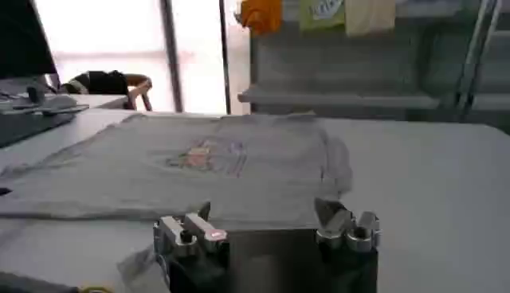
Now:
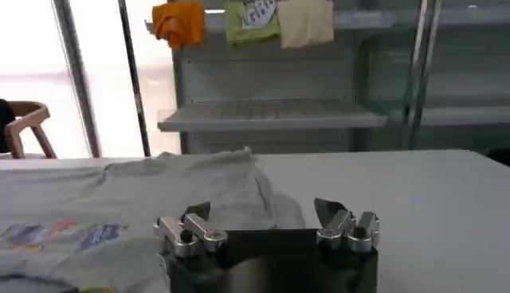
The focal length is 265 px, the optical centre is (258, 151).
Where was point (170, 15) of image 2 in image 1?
[254, 8]
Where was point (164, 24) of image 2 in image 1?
[250, 15]
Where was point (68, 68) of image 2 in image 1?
[164, 50]
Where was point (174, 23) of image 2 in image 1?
[257, 14]
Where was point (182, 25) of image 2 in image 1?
[263, 15]
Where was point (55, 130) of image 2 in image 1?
[152, 99]
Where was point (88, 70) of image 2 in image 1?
[180, 52]
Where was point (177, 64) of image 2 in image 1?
[253, 46]
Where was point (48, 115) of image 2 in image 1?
[151, 86]
